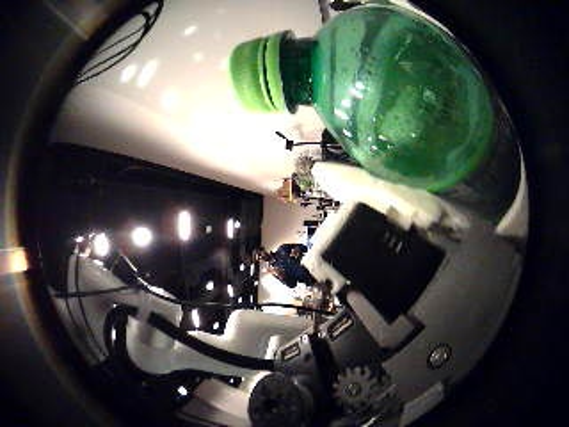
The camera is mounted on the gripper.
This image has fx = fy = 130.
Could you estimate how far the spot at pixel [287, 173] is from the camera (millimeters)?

About 2716 mm

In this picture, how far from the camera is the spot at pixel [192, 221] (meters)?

About 3.391 m

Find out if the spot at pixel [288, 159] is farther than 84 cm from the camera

Yes

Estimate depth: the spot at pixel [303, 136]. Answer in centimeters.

About 126.4 cm

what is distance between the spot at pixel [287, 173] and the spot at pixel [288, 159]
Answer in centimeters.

About 78.3 cm

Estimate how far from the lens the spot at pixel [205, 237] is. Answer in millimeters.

About 3833 mm

